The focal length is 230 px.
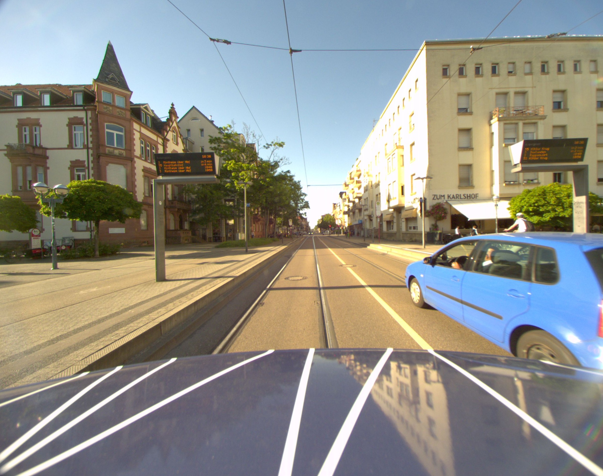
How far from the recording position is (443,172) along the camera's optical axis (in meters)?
20.4

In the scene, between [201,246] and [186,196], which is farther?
[186,196]

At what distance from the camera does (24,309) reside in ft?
17.1

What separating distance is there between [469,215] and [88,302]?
22363mm

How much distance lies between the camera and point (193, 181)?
6333mm

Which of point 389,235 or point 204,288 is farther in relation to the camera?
point 389,235

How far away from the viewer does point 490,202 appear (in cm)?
1977

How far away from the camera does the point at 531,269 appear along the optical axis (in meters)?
2.13

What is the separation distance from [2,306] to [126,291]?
2487 mm

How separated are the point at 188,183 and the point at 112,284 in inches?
169

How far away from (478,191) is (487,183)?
3.63ft

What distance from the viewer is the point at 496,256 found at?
2.62 meters

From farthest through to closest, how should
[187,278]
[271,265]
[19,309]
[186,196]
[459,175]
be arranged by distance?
[186,196] → [459,175] → [271,265] → [187,278] → [19,309]

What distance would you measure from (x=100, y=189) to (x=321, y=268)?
15221mm

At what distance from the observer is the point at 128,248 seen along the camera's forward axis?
24.2 m

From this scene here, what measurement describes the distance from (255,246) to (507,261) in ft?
72.6

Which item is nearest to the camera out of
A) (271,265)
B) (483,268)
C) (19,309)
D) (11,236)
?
(483,268)

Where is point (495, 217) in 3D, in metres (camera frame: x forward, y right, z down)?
(17.43, 15.39, -1.64)

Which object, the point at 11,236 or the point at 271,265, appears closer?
the point at 271,265

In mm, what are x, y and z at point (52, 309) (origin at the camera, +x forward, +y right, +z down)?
(5091, -5167, 1474)

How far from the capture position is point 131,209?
53.9ft

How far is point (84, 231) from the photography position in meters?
23.0

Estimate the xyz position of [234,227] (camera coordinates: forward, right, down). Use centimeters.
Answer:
(4036, -1136, -175)
